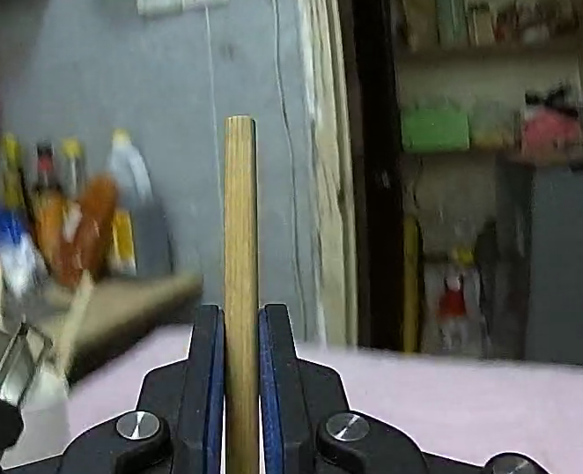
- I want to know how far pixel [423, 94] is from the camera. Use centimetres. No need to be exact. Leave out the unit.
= 204
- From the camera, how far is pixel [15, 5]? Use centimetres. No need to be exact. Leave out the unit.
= 97
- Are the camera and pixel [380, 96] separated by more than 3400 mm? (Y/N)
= N
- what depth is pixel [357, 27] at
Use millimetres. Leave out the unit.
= 1566
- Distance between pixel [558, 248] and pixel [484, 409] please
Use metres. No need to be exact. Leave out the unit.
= 0.79
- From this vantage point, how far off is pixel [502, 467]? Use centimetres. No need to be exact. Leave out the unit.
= 7
